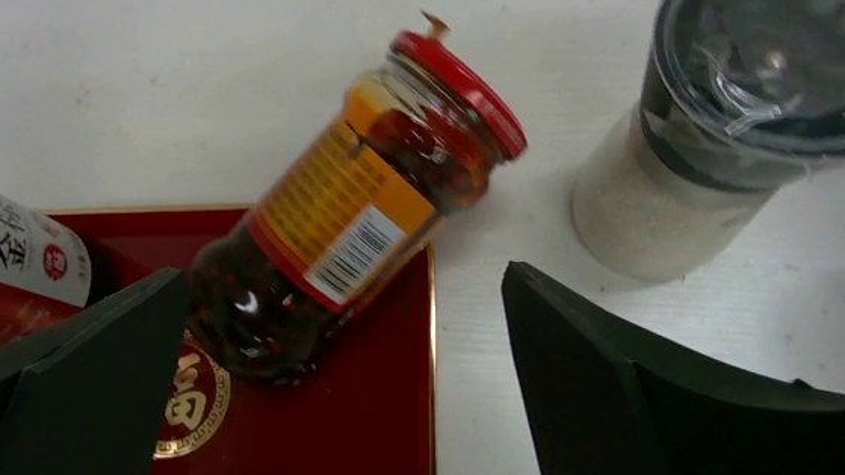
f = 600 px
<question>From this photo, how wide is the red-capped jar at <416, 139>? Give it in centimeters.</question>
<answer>5.3 cm</answer>
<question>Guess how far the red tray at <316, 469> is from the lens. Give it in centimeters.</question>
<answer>24.6 cm</answer>
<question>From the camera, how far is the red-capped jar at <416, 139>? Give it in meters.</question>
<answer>0.195 m</answer>
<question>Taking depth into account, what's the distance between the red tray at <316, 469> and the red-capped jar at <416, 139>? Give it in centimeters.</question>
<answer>14.6 cm</answer>
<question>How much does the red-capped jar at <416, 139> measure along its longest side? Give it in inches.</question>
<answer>5.4 in</answer>
